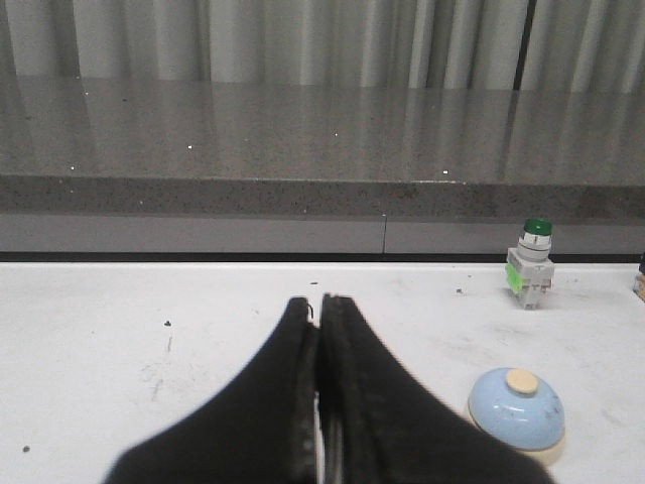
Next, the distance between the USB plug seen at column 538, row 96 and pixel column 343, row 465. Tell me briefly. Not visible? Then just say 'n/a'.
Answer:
n/a
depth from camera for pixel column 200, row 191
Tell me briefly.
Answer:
In this image, the depth of pixel column 200, row 191 is roughly 50.0 centimetres.
